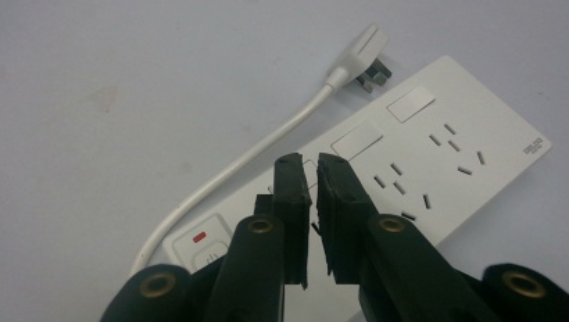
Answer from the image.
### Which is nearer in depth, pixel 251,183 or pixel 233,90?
pixel 251,183

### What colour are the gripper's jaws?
Black

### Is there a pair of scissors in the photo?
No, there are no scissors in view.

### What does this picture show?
A white power strip with its cord and plug lies on a pale surface, with dark gripper jaws in front of it.

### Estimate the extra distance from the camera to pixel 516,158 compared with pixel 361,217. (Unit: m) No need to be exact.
0.10

